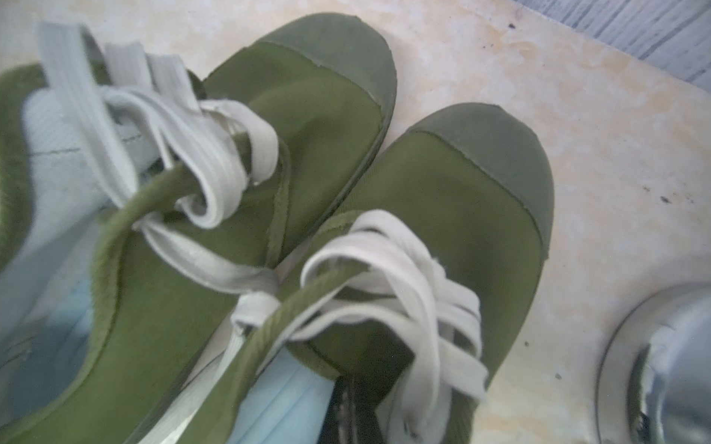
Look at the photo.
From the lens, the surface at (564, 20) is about 18.7 cm away.
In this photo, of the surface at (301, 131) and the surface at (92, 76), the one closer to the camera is the surface at (92, 76).
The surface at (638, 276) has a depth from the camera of 14.8 cm.
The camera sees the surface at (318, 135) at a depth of 12.6 cm.
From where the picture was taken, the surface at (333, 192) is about 12.6 cm away.
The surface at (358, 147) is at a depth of 13.4 cm.
